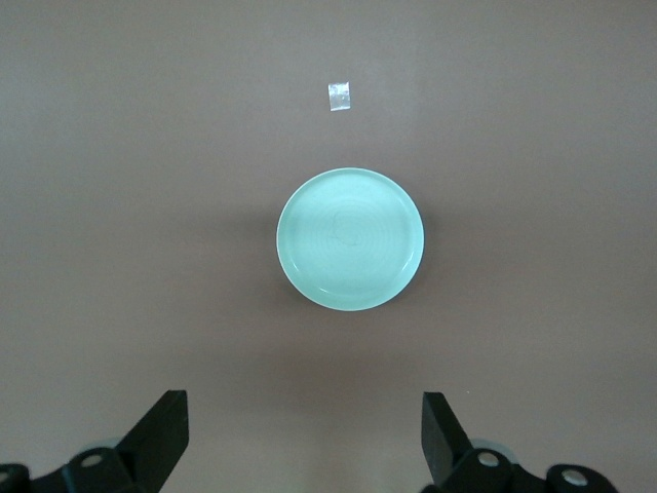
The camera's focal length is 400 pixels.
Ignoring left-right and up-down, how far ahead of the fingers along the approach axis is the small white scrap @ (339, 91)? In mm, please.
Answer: 321 mm
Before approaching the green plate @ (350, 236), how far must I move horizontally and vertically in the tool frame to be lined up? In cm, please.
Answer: right: 3.4 cm; up: 5.0 cm
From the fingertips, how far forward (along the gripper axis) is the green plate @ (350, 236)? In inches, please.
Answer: 13.9 in
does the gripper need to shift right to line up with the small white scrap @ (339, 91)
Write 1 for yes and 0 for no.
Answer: 1
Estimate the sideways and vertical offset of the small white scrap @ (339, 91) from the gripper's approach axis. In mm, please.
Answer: right: 19 mm; up: 221 mm
